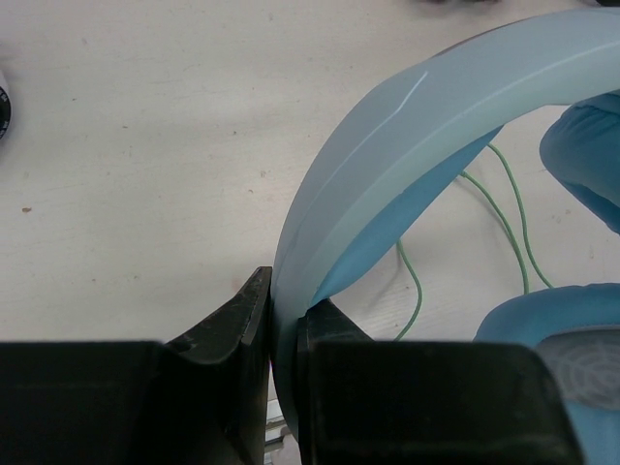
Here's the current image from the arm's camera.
Input: Which is closer: point (328, 289), point (299, 170)?
Output: point (328, 289)
Input: Which is closer: point (204, 421), point (165, 83)?
Output: point (204, 421)
Input: Which is closer: point (550, 263), point (132, 77)?
Output: point (132, 77)
Input: Estimate how far point (132, 77) lies from point (299, 170) in the physical scene. Don't use digits.
Output: seventeen centimetres
Input: How far do you reckon point (328, 289) is from point (204, 421)? Don't use digits.
Output: six centimetres
Input: What's the depth of point (263, 71) in this frame? Don't use digits.
Output: thirty-six centimetres
Input: Distance, point (550, 263) to point (263, 71)? Don't use digits.
Output: thirty-six centimetres
